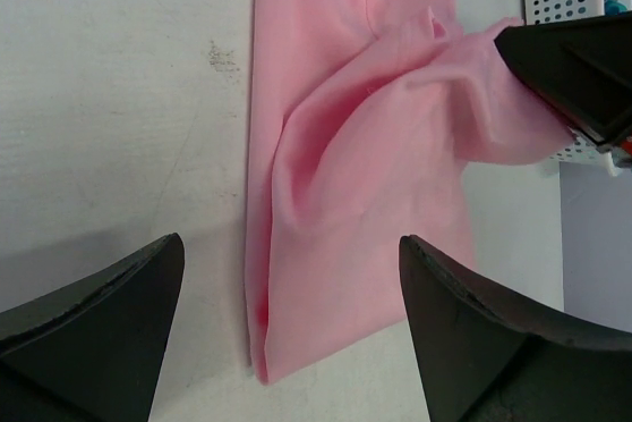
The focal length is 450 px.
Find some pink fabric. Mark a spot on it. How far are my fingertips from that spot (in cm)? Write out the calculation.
Where the fingertips would meet: at (291, 243), depth ≈ 14.9 cm
Pink fabric: at (350, 10), depth ≈ 26.3 cm
Ahead = object depth - fingertip depth = 26.3 - 14.9 = 11.4 cm
Right of the fingertips ≈ 3.1 cm
Down from the fingertips ≈ -12.4 cm
Total distance = √(ahead² + right² + down²) = √(11.4² + 3.1² + (-12.4)²) = 17.1 cm
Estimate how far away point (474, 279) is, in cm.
10.1
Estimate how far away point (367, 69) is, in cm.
24.9
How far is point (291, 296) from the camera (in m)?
0.226
